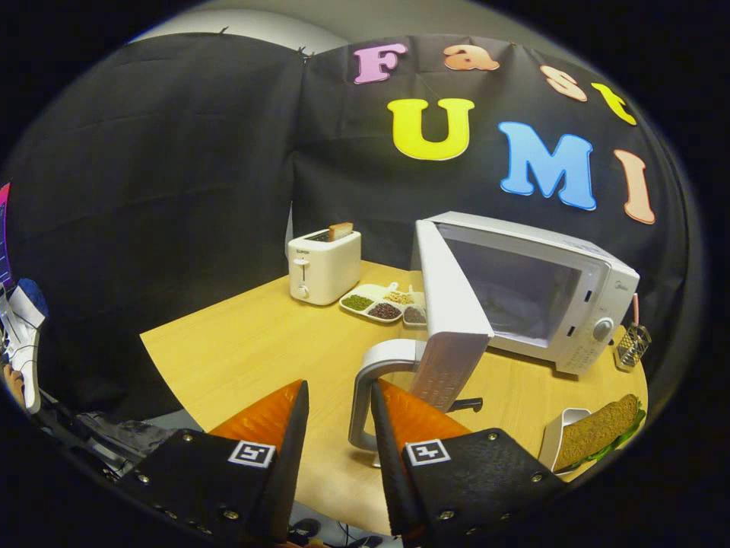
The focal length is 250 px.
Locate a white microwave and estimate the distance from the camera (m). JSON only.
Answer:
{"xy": [556, 292], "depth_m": 0.409}

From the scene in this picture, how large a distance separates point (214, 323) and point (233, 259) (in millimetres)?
492

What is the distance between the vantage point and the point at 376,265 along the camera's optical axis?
89.9 cm

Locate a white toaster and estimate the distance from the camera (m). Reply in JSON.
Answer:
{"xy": [325, 267], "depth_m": 0.551}

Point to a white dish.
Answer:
[554, 441]

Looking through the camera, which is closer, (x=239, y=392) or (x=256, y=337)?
(x=239, y=392)

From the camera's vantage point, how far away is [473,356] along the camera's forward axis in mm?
108

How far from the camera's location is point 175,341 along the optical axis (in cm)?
38.9

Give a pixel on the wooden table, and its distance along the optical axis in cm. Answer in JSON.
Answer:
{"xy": [244, 350], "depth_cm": 40.1}

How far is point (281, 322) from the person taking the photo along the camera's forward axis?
50.8cm

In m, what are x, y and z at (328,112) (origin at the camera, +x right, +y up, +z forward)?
(-0.139, 0.818, 0.865)

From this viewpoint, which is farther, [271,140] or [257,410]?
[271,140]

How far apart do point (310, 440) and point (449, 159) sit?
92.8cm

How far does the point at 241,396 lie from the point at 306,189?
988mm

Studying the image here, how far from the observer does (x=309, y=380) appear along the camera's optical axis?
13.68 inches

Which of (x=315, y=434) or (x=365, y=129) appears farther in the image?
(x=365, y=129)

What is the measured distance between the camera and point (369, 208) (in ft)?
3.08

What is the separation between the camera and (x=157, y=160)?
0.51m

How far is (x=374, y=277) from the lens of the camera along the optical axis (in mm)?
784

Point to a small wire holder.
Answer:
(633, 345)

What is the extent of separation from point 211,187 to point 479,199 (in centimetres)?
92.8

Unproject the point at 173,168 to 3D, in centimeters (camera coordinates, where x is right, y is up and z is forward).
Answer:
(-61.8, 41.6, 57.0)
